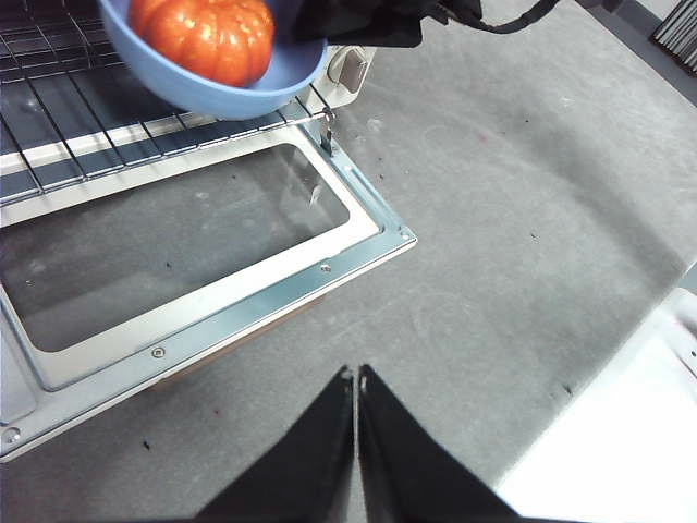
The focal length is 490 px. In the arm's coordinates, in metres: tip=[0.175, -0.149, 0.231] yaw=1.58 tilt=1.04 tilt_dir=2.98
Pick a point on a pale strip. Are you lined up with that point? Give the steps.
Pale strip: pixel (620, 446)
Where the gripper would land if lowered straight down: below the image
Gap right in the image ≈ 0.285 m
Gap up in the image ≈ 0.075 m
Image right, in the arm's axes = (cos(yaw), sin(yaw)) = (cos(1.58), sin(1.58)) = (-0.009, 1.000)
Image up, in the arm's axes = (-sin(yaw), cos(yaw)) = (-1.000, -0.009)
Move = gap right · image right + gap up · image up = 0.285 · (-0.009, 1.000) + 0.075 · (-1.000, -0.009) = (-0.078, 0.284) m
New position = tip + move = (0.175, -0.149) + (-0.078, 0.284) = (0.097, 0.135) m
Length of the move = √((-0.078)² + 0.284²) = 0.295 m
Lined up (within 0.02 m)? 0.295 ≥ 0.02, so no
